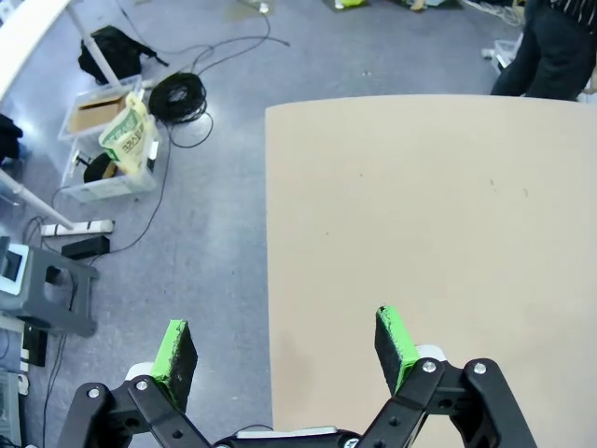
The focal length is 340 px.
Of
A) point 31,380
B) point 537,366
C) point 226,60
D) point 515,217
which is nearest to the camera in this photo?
point 537,366

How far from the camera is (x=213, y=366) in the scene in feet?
4.023

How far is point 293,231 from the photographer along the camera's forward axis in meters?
0.425

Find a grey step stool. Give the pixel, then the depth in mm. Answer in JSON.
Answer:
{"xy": [42, 289], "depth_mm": 1071}

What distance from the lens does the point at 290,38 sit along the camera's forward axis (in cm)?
190.2

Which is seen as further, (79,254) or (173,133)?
(173,133)

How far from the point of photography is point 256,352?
1.234 metres

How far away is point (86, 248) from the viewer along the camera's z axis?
57.66 inches

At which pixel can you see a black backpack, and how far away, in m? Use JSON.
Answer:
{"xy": [117, 51], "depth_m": 1.755}

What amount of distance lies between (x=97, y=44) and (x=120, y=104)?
53.5 cm

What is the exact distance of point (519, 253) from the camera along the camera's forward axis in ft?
1.243

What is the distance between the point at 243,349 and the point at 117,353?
0.599m

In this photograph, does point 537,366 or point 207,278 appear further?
point 207,278

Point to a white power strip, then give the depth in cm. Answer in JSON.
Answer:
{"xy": [79, 227], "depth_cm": 152.5}

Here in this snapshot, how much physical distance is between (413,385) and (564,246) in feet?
1.467

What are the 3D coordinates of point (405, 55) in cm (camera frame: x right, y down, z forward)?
(63.3, -102.3, 175.1)

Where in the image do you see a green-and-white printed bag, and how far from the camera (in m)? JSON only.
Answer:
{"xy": [126, 140], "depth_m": 1.378}

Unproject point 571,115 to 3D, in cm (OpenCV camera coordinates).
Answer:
(50.4, -20.9, 45.2)

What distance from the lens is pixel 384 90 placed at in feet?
5.413

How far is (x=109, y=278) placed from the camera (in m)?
1.429

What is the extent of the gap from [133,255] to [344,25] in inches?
72.83
